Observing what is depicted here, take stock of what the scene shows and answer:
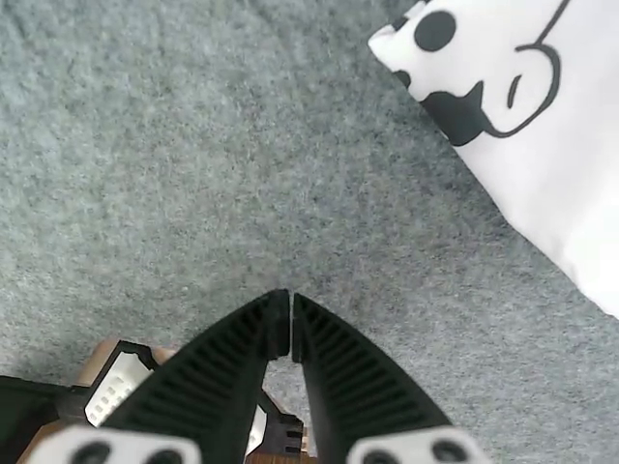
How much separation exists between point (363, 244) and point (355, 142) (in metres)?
0.05

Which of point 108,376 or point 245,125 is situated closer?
point 245,125

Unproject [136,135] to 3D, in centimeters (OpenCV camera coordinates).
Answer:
(-7.7, -4.1, 18.6)

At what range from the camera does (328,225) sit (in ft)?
0.66

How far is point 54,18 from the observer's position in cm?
16.4

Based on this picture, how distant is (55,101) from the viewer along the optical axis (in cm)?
18.2

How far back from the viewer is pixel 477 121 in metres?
0.14

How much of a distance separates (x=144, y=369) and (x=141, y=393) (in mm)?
189

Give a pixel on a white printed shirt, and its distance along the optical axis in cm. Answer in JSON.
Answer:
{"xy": [543, 145], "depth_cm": 14.0}

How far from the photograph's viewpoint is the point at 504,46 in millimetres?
123

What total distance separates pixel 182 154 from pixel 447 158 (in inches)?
4.41

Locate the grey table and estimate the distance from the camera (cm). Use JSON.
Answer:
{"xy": [145, 145], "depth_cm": 18.8}

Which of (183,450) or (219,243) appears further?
(219,243)

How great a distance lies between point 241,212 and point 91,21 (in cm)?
9.3

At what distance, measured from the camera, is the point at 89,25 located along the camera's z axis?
165 mm

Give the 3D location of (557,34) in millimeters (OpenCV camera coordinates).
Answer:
(67, -56, 123)

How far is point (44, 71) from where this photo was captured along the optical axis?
0.575ft

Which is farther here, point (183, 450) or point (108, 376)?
point (108, 376)

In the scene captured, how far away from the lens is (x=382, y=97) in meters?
0.17
